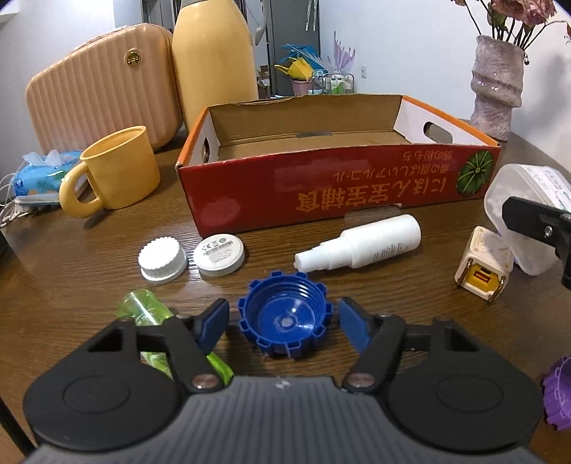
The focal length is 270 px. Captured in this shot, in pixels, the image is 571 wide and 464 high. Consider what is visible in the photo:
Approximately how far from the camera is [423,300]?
16.7 cm

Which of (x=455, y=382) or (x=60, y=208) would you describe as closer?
(x=455, y=382)

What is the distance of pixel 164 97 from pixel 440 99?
1.077 meters

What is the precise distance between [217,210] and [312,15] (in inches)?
119.67

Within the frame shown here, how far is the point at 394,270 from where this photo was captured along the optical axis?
0.191 m

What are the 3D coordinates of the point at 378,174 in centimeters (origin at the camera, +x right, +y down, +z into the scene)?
(8.1, -5.4, 21.3)

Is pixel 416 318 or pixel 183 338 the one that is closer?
pixel 183 338

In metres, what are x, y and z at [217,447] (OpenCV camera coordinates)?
(-0.012, 0.039, 0.038)

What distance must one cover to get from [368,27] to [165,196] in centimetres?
179.8

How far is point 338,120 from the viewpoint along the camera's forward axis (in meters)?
0.401

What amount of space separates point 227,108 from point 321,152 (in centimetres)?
24.1

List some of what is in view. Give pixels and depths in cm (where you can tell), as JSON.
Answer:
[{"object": "charger plug", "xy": [481, 275], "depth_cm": 15.3}, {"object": "white cap", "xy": [163, 260], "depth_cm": 19.1}, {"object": "purple cap", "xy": [559, 392]}, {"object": "red cardboard box", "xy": [321, 192], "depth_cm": 21.7}, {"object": "yellow thermos", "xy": [213, 60], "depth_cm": 33.8}, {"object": "yellow mug", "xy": [114, 171], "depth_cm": 25.7}]

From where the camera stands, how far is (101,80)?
0.305 meters

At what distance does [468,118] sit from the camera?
75.5 centimetres

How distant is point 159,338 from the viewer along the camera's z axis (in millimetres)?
87

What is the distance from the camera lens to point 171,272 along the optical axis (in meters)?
0.194

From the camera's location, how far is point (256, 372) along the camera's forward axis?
5.51 inches

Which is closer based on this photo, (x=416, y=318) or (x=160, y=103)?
(x=416, y=318)
